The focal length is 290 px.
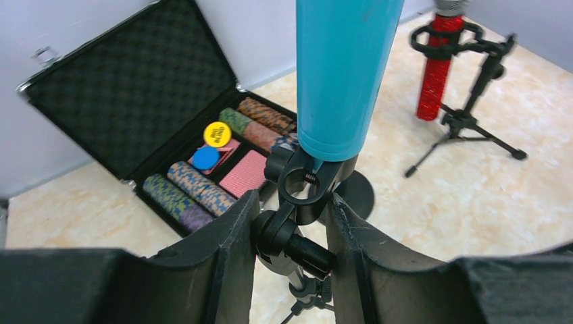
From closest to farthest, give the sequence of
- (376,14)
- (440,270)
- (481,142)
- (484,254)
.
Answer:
(440,270), (376,14), (484,254), (481,142)

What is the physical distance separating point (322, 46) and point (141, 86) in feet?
1.601

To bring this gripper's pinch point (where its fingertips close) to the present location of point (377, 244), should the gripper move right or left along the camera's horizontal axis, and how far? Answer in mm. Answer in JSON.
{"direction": "right", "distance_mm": 24}

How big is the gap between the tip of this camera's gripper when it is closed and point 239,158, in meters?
0.403

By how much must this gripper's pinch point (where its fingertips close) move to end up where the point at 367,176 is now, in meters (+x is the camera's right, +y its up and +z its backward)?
(0.132, -0.006, -0.356)

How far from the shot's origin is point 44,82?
39.2 cm

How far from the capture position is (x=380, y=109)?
58.7 cm

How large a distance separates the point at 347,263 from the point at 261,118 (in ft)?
1.618

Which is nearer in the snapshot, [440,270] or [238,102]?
[440,270]

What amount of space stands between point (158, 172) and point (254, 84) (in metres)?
0.305

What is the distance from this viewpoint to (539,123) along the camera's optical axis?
0.520 meters

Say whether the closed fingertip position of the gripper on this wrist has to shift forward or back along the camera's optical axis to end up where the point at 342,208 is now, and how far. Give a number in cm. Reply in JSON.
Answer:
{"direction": "back", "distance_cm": 3.3}

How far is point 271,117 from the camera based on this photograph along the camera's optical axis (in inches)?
21.91

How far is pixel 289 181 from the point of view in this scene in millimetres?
126

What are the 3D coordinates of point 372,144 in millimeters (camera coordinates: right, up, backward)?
(151, 32, -541)

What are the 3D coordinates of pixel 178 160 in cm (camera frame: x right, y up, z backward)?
(-21.0, 0.2, -54.1)

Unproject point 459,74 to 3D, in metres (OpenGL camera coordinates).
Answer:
(0.356, 0.186, -0.615)

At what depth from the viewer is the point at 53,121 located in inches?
16.22

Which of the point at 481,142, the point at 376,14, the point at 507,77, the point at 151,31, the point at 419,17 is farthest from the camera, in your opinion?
the point at 419,17

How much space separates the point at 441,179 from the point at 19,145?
76.1cm

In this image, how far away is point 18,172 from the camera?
573mm

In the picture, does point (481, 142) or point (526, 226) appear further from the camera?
point (481, 142)

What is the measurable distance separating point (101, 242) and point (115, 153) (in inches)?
6.15

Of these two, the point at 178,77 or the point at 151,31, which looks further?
the point at 178,77

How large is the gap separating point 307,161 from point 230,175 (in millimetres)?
406

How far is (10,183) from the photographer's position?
0.581 m

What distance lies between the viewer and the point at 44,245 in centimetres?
50.8
